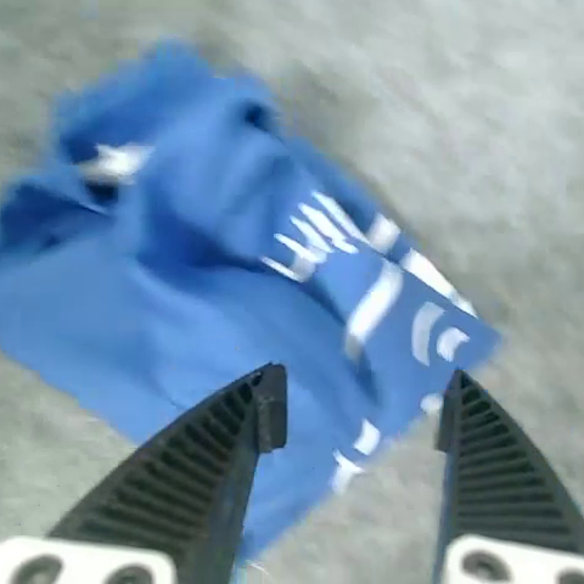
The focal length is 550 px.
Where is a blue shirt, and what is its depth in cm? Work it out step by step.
Position in the image: (205, 281)
Endpoints: (51, 149), (389, 442)
Size in the image = √((389 - 51)² + (442 - 149)²) = 447 px
Actual size ≈ 15.9 cm
Depth = focal length · actual size / size in the image = 550 · 15.9 / 447 = 19.6 cm
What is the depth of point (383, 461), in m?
0.23
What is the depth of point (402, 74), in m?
0.18
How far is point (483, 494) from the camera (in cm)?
8.9
